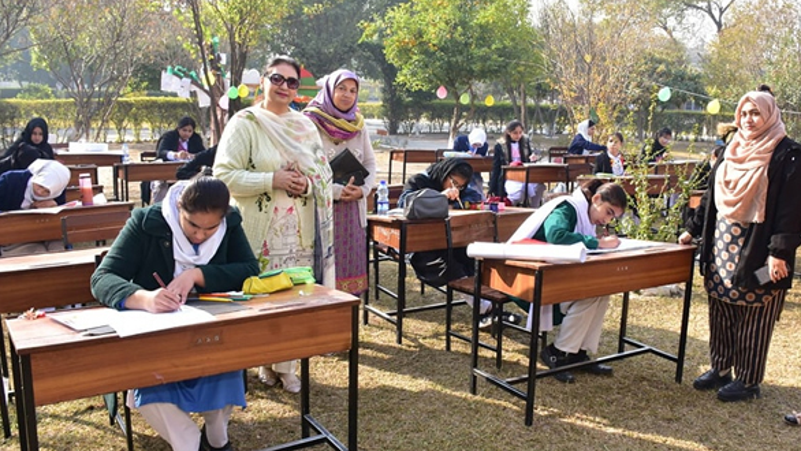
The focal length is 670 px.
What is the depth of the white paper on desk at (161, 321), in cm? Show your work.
Edge pixels: (109, 326), (207, 311)
True size ≈ 34.6 cm
Size in the image = sqrt((207 - 109)^2 + (326 - 311)^2) = 99 px
Distance = focal length * true size / size in the image = 670 * 34.6 / 99 = 234.2 cm
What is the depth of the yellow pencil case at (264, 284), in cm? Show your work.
Edge pixels: (241, 288), (291, 280)
True size ≈ 21.2 cm
Size in the image = sqrt((291 - 241)^2 + (288 - 280)^2) = 51 px
Distance = focal length * true size / size in the image = 670 * 21.2 / 51 = 278.5 cm
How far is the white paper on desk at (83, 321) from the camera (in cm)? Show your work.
Edge pixels: (50, 318), (119, 312)
True size ≈ 24.5 cm
Size in the image = sqrt((119 - 50)^2 + (318 - 312)^2) = 69 px
Distance = focal length * true size / size in the image = 670 * 24.5 / 69 = 237.9 cm
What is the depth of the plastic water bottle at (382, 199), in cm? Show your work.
Edge pixels: (381, 179), (382, 214)
True size ≈ 27.7 cm
Size in the image = sqrt((382 - 381)^2 + (214 - 179)^2) = 35 px
Distance = focal length * true size / size in the image = 670 * 27.7 / 35 = 530.3 cm
